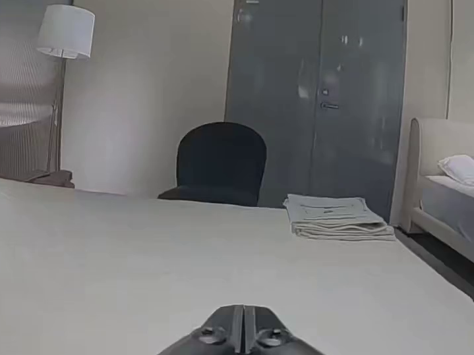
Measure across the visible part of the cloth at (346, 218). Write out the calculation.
Physical size ≈ 29.3 cm
Edges: (289, 215), (383, 220)
Apparent size = √((383 − 289)² + (220 − 215)²) = 94 px
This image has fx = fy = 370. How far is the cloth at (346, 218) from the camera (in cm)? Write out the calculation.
Depth = focal length × physical size ÷ apparent size = 370 × 29.3 ÷ 94 = 115.3 cm
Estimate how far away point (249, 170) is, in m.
1.962
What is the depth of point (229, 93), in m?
2.856
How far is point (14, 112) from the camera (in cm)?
215.6
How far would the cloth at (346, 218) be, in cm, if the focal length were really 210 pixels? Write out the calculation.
Depth = focal length × physical size ÷ apparent size = 210 × 29.3 ÷ 94 = 65.5 cm
